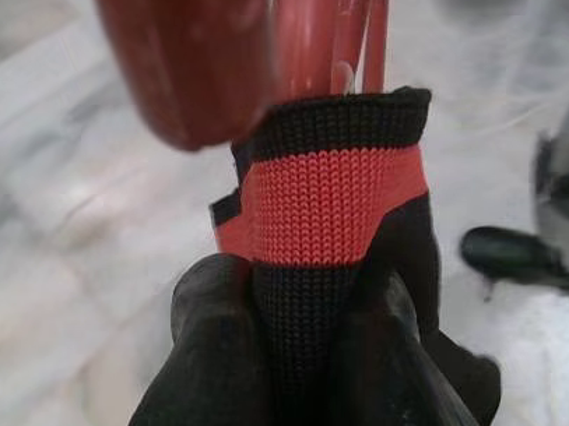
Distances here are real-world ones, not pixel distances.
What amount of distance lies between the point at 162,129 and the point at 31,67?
103.5cm

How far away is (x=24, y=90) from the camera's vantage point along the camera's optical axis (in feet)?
3.171

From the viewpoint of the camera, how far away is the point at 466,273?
0.771m

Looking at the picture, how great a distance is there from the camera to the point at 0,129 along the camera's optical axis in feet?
3.104

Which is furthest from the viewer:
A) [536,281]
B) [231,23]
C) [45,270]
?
[45,270]

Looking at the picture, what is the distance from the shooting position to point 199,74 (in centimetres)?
7.0

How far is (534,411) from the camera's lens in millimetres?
695

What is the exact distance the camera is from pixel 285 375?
6.7cm

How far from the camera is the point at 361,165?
0.067 meters

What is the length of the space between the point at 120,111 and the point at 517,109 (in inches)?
24.45

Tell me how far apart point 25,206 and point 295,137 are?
928 mm

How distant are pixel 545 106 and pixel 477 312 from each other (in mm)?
340

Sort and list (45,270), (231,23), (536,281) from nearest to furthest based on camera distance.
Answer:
1. (231,23)
2. (536,281)
3. (45,270)

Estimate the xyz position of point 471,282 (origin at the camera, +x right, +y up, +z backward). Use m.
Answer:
(0.250, -0.095, -0.765)

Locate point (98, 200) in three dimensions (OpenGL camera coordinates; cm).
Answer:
(-29.7, 2.0, -88.2)

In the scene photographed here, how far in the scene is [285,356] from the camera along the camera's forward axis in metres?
0.068

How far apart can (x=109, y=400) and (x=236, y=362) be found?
0.795 meters

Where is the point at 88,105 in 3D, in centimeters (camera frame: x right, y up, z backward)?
(-33.1, 18.2, -94.2)

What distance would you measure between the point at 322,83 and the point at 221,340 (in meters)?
0.033

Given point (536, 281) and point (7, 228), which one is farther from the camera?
point (7, 228)

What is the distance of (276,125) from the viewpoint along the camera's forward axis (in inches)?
2.68

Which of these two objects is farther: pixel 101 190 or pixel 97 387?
pixel 101 190

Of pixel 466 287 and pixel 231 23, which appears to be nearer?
pixel 231 23
